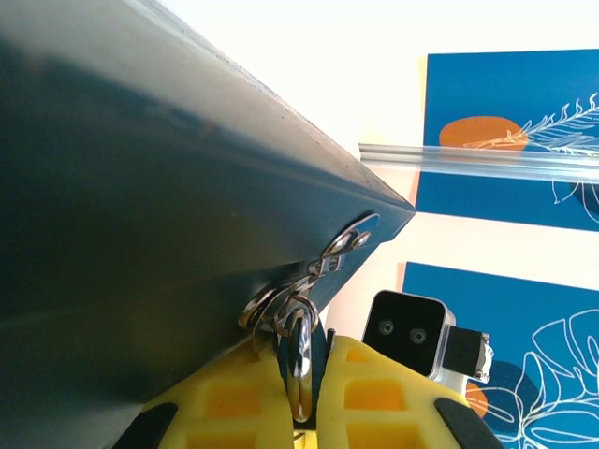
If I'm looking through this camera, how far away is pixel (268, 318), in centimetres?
Depth: 8.5 cm.
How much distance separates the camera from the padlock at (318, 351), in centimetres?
It's about 8.2 cm away.
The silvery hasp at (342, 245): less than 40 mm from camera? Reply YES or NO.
NO
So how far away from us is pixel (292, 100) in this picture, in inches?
Maybe 16.0 in.
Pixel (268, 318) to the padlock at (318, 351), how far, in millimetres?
approx 14 mm
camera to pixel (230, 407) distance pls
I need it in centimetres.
Roughly 6.3 cm from the viewpoint.
